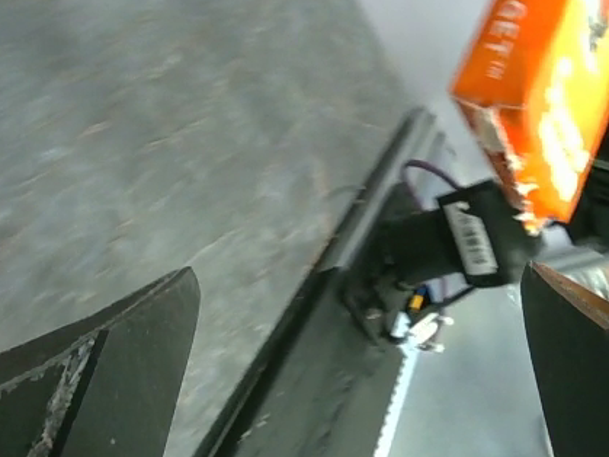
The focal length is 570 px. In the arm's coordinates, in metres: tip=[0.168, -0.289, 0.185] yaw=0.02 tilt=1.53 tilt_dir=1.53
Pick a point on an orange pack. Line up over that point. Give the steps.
Orange pack: at (538, 85)
Going straight down, the gripper lands at: (9, 401)
Offset right in the image ≈ 0.010 m
Offset up in the image ≈ 0.050 m
Image right, in the arm's axes = (cos(yaw), sin(yaw)) = (cos(0.02), sin(0.02)) = (1.000, 0.020)
Image up, in the arm's axes = (-sin(yaw), cos(yaw)) = (-0.020, 1.000)
Move = offset right × image right + offset up × image up = 0.010 × (1.000, 0.020) + 0.050 × (-0.020, 1.000) = (0.009, 0.050) m
Target = tip + move = (0.168, -0.289) + (0.009, 0.050) = (0.177, -0.239) m
Distance to move = √(0.009² + 0.050²) = 0.051 m
Lined up already (within 0.02 m)? 0.051 ≥ 0.02, so no
